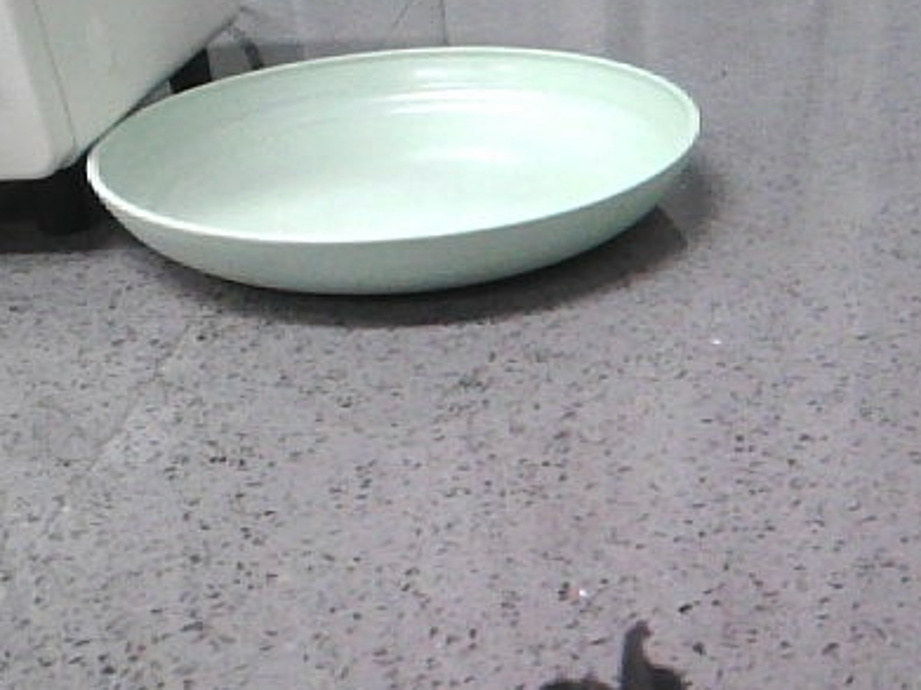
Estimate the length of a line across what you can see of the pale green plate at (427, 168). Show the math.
Actual size ≈ 18.1 cm
Edges: (102, 198), (691, 145)
Apparent size = √((691 - 102)² + (198 - 145)²) = 591 px
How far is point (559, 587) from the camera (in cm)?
22.6
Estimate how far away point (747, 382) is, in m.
0.290
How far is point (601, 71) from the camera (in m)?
0.440
